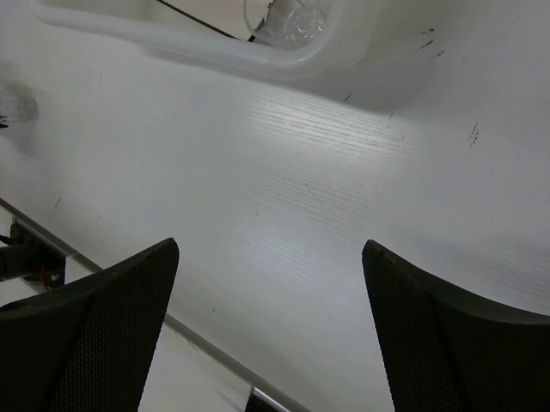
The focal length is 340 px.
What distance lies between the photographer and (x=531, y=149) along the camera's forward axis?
0.260 metres

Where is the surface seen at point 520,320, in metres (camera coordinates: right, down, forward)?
(0.044, 0.022, 0.062)

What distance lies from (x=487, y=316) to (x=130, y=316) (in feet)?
0.317

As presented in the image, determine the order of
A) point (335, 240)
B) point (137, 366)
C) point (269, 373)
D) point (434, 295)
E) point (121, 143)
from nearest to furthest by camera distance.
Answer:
point (434, 295)
point (137, 366)
point (335, 240)
point (269, 373)
point (121, 143)

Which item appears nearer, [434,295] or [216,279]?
[434,295]

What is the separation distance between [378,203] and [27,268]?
0.636 m

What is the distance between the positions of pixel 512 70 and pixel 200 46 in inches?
9.63

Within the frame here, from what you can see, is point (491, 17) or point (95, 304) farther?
point (491, 17)

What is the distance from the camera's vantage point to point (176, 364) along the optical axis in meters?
0.474

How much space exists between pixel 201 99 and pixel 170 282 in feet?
1.074

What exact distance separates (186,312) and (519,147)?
16.75 inches

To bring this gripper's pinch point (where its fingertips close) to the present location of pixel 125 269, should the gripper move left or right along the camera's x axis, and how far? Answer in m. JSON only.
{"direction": "left", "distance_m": 0.043}

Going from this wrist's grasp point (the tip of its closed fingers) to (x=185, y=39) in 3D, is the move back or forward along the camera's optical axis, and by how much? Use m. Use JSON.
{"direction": "forward", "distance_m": 0.118}

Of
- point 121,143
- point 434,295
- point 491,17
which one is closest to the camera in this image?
point 434,295

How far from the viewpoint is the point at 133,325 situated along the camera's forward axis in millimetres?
106

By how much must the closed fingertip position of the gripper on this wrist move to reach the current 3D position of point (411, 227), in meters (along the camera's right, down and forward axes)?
(0.124, 0.003, 0.160)

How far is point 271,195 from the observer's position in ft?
1.247

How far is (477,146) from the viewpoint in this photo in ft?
0.912

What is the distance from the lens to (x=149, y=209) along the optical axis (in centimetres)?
48.5

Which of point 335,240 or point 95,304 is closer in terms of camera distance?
point 95,304

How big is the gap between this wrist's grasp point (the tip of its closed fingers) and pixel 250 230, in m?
0.252

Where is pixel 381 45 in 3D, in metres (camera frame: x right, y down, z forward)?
(0.091, -0.145, 0.308)

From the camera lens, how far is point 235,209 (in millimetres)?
407

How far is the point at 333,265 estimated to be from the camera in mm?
351

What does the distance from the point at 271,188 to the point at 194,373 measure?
28.4 centimetres

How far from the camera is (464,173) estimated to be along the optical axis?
284 mm

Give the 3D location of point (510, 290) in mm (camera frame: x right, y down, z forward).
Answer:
(188, 72, 275)
